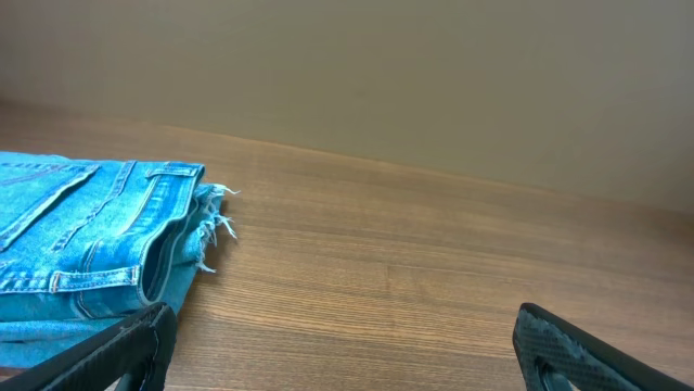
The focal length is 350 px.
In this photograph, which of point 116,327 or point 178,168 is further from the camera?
point 178,168

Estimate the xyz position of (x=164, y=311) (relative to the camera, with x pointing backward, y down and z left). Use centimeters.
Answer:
(-9.0, 2.9, 4.7)

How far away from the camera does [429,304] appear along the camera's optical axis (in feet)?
1.134

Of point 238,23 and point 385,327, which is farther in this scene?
point 238,23

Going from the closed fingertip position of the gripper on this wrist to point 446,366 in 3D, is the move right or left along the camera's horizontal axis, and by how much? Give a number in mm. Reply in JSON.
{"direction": "right", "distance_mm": 82}

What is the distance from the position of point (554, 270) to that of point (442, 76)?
0.321 metres

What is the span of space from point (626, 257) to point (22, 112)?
917 mm

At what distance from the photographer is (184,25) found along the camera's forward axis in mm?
508

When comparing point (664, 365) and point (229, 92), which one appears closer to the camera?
point (664, 365)

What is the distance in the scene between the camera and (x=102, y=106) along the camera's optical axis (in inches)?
22.44

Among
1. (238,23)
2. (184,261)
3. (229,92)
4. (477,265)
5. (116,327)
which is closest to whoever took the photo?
(116,327)

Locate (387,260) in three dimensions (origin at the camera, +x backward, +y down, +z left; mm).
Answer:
(-393, 71, -44)

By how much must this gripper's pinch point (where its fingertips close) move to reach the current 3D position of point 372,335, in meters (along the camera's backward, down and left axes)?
(-0.207, 0.085, -0.022)

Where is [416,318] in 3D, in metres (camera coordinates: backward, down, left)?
(-0.327, 0.114, -0.064)

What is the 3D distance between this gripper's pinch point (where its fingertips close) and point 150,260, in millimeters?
201

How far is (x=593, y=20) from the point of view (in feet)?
1.658

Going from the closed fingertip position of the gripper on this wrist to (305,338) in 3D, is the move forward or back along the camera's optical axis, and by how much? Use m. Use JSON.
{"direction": "forward", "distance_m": 0.192}

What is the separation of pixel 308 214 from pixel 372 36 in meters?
0.282

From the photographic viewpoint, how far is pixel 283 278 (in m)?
0.339

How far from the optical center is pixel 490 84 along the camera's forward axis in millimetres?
554

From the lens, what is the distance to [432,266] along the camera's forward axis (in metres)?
0.398

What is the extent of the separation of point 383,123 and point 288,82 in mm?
166

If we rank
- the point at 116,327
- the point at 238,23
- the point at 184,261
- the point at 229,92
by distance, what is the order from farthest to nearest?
1. the point at 229,92
2. the point at 238,23
3. the point at 184,261
4. the point at 116,327

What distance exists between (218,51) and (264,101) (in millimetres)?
97

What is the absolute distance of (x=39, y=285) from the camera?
0.212 metres

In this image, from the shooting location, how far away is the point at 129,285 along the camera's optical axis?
0.217 metres

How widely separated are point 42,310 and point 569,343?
0.908ft
